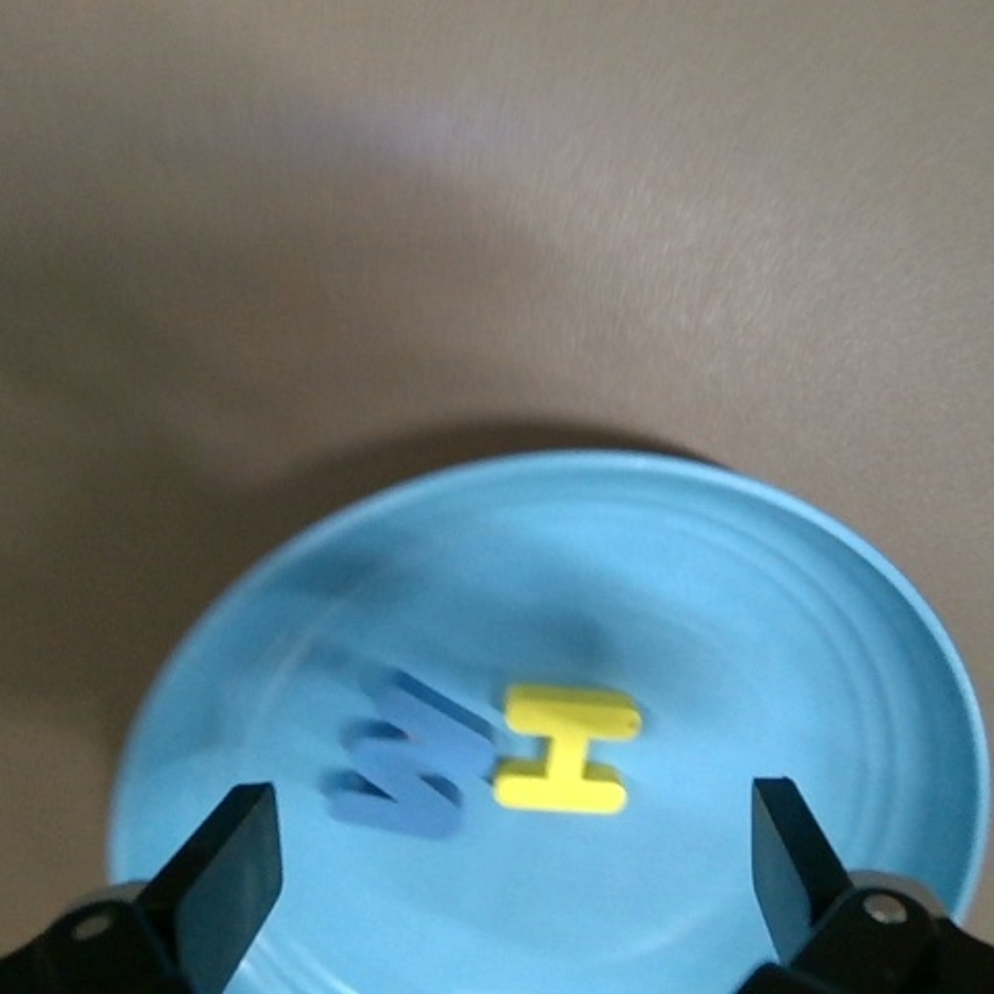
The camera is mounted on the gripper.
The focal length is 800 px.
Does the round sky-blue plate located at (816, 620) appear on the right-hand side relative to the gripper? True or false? True.
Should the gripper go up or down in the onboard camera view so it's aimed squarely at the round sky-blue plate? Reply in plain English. Pointing the TCP at the round sky-blue plate means moving it in the image up.
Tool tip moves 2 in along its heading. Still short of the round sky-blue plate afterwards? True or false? False.
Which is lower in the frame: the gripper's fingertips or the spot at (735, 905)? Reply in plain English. The spot at (735, 905) is lower in the frame.
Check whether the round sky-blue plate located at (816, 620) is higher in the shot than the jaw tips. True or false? True.
